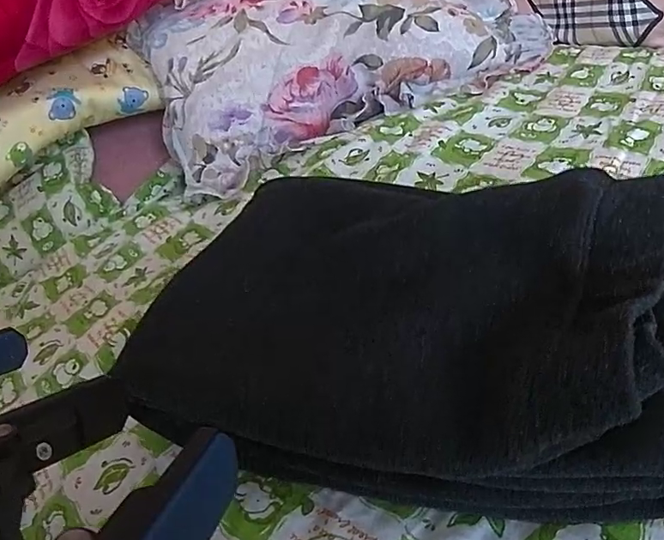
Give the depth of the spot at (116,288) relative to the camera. 38.7 centimeters
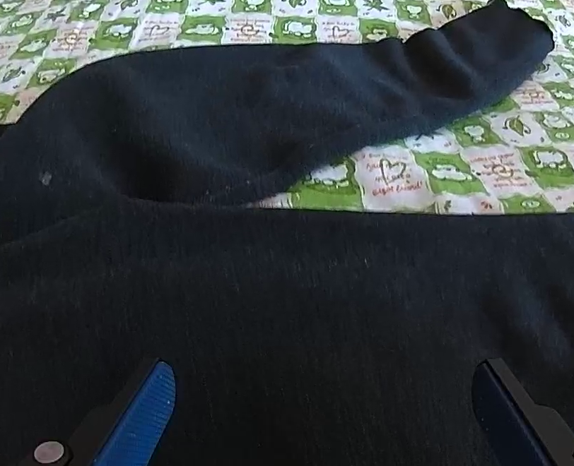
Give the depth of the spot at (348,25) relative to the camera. 38.4 centimeters
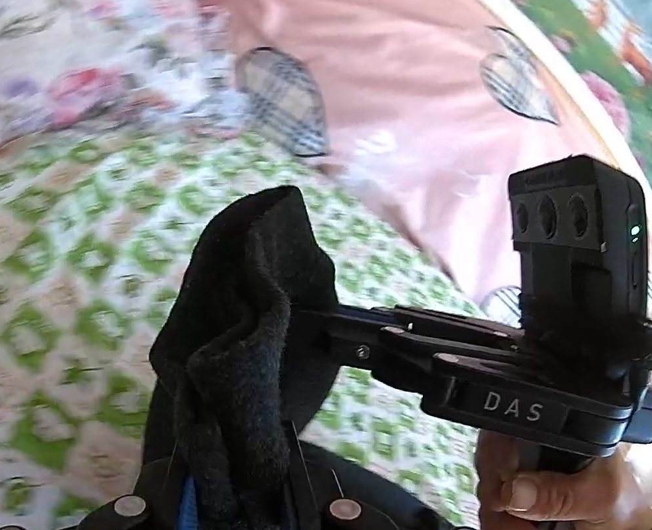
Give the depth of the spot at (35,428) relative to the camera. 16.7 centimeters
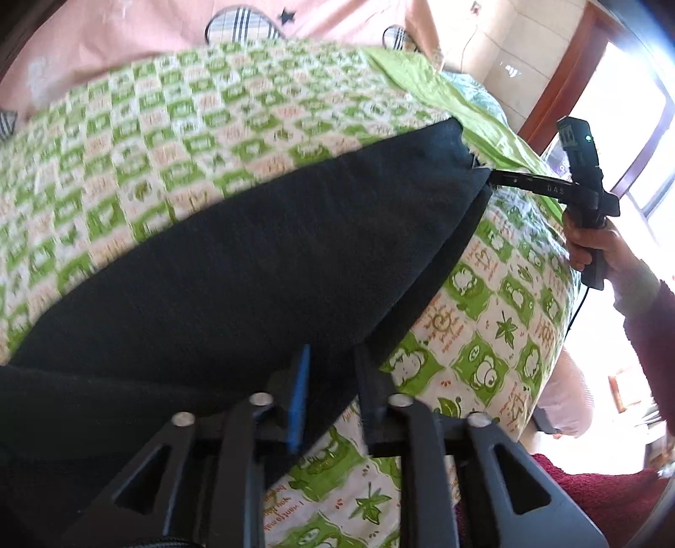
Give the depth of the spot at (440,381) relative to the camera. 18.7 centimeters
